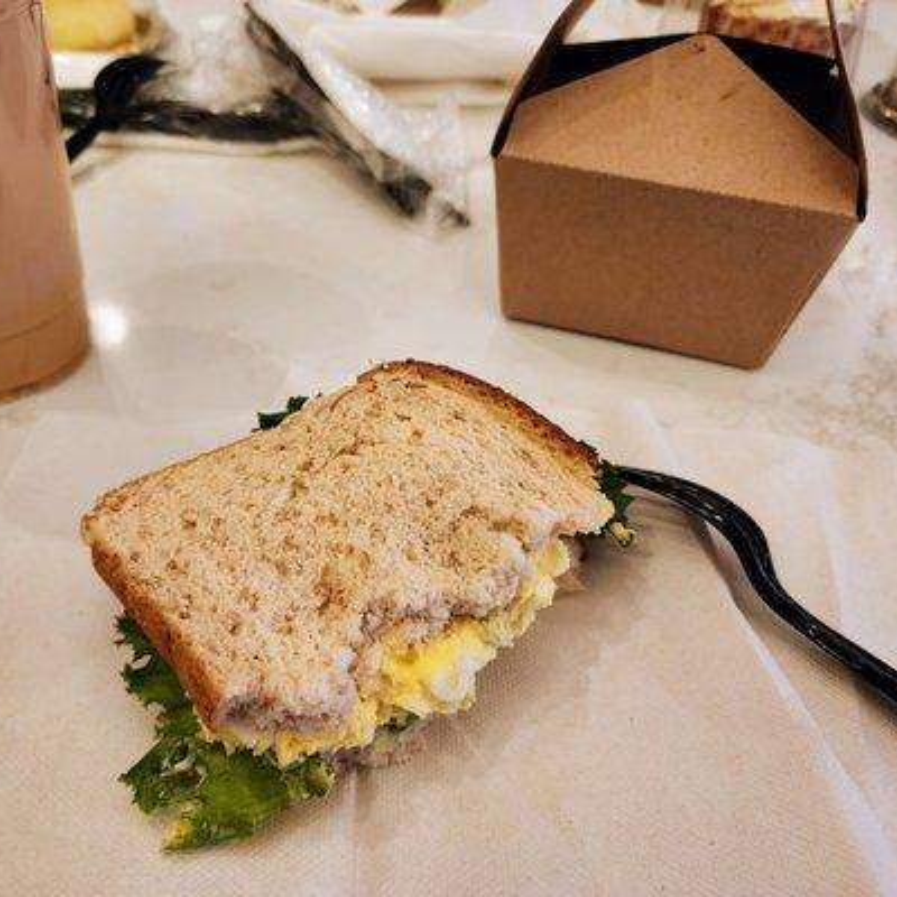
Identify the one closer to the camera: the sandwich half at (344, 572) or the cardboard box flap at (689, 128).
The sandwich half.
Along the viewing direction, how far away is the green leaf lettuce at (202, 763)? No need to be exact. Write numbers in words.
Twenty centimetres.
quick q: the spot at pixel (613, 113) under 15 centimetres from the cam? Answer yes or no.
No.
How far apart are the green leaf lettuce at (202, 763) and the sandwich half at (344, 572) in real space, point to point? No need to be exact. Write numbers in words.
Five centimetres.
At what distance from the camera does the spot at pixel (389, 155) appear? No need to be exact. Write numbers in words.
Thirty-eight centimetres.
